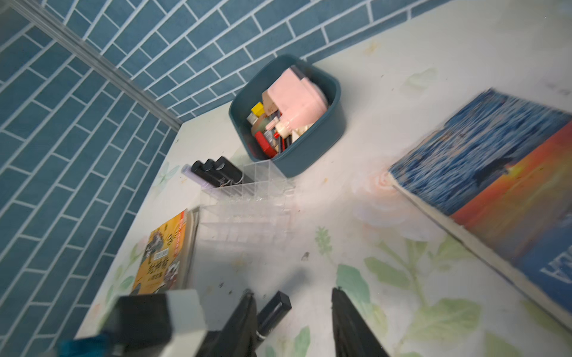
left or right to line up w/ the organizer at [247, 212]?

left

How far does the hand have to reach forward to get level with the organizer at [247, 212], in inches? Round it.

9

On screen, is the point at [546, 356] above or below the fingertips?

below

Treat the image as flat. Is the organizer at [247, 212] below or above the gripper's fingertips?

above

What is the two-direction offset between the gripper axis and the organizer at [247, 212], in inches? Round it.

left by 3, then down by 4

